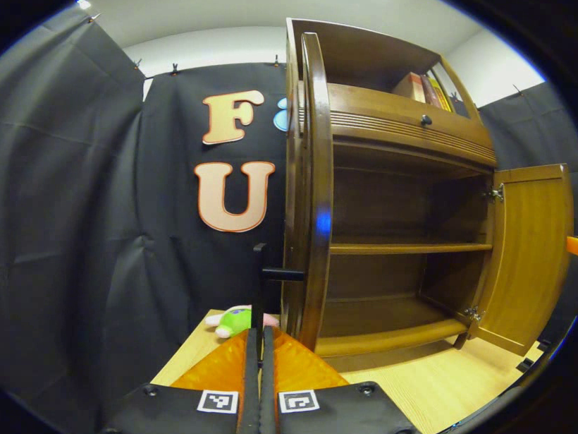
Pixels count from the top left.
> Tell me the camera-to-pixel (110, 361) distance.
about 24.1 cm
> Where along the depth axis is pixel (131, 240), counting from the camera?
about 28.9 cm
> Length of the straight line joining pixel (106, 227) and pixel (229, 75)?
about 34.8 cm
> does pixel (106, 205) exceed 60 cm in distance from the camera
nope
